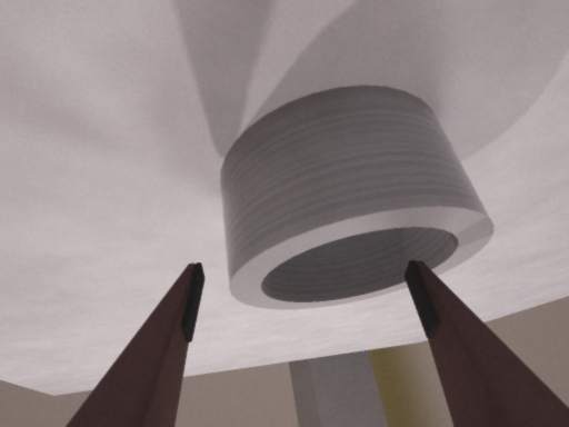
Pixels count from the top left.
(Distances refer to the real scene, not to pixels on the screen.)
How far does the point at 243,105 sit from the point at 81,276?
approx. 6 inches
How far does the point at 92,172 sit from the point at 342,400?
approx. 112 inches
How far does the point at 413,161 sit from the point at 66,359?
approx. 19 inches
